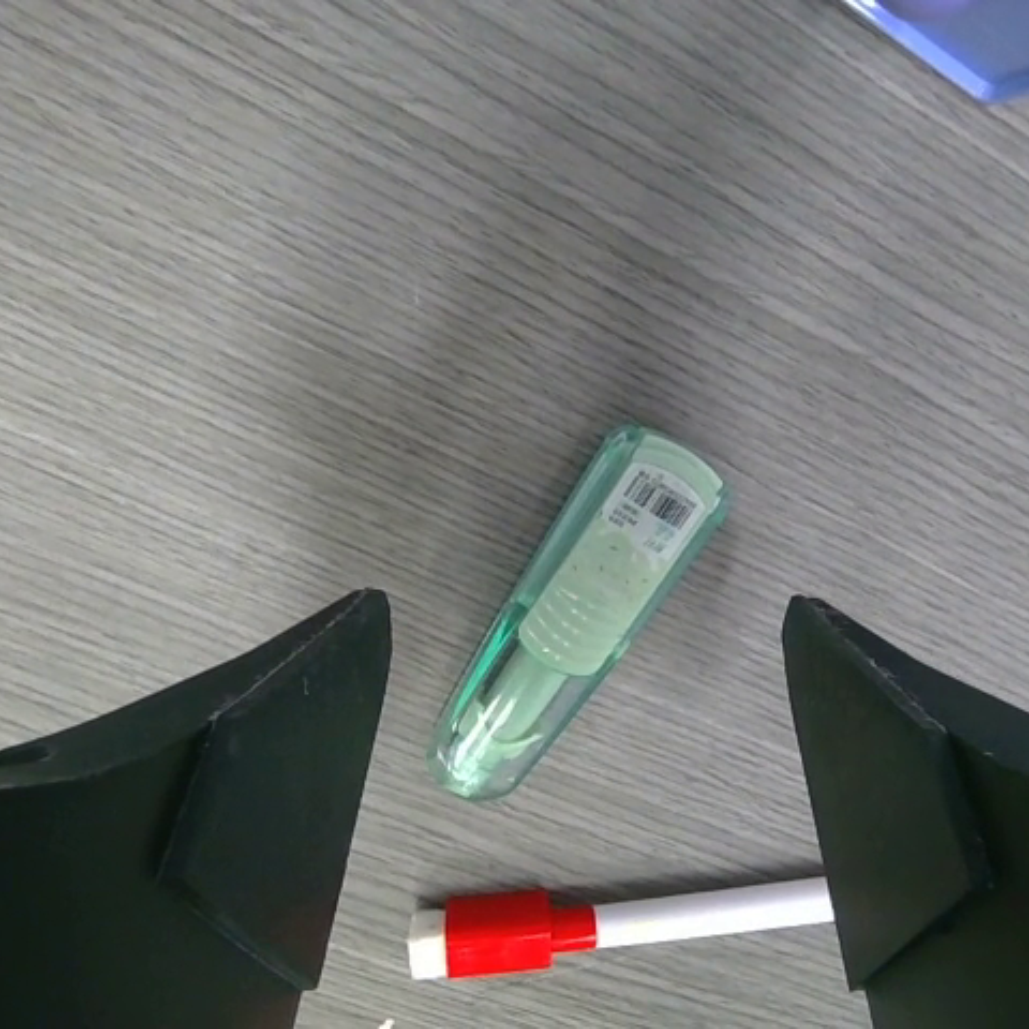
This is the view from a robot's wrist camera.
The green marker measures 1.0 in across.
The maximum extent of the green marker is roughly 3.3 in.
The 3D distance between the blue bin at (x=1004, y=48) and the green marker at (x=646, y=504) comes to 3.9 in.
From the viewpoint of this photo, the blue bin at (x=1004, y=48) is 5.6 in away.
